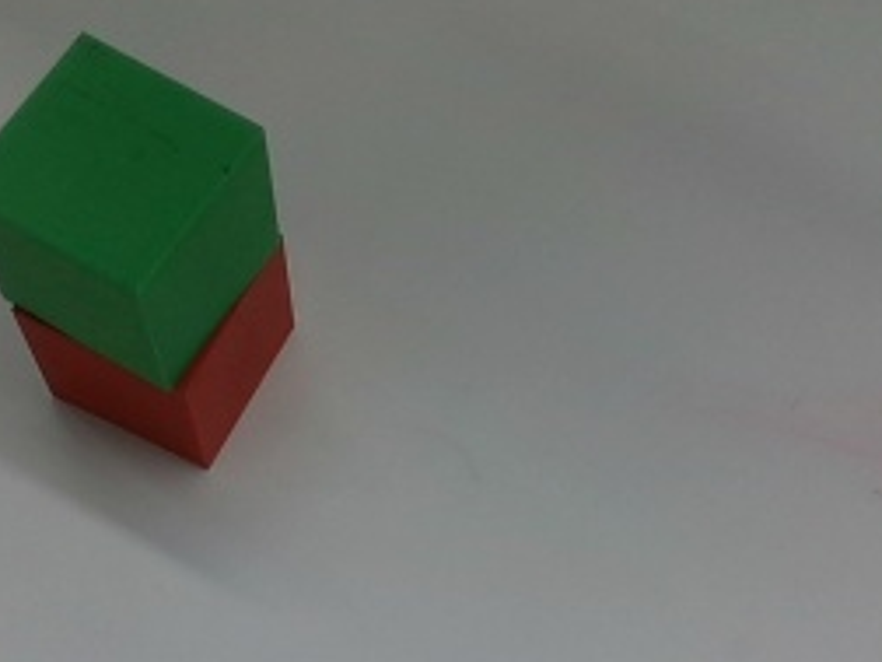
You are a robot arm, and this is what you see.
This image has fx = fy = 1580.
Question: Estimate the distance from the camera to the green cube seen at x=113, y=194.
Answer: 13.4 inches

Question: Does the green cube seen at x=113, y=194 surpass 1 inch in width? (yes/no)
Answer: Yes

